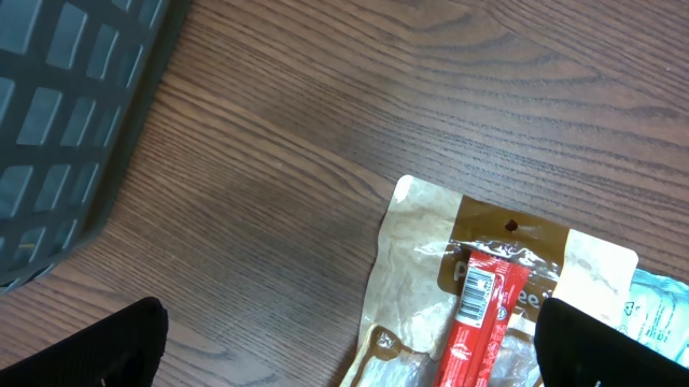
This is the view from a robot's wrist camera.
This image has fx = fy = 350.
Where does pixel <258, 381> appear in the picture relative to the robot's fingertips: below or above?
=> below
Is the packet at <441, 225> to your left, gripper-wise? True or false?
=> false
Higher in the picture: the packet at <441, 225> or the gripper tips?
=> the packet at <441, 225>
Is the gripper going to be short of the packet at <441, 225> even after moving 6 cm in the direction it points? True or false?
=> true
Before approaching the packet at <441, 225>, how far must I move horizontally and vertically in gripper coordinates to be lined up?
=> right: 6.6 cm / down: 5.1 cm
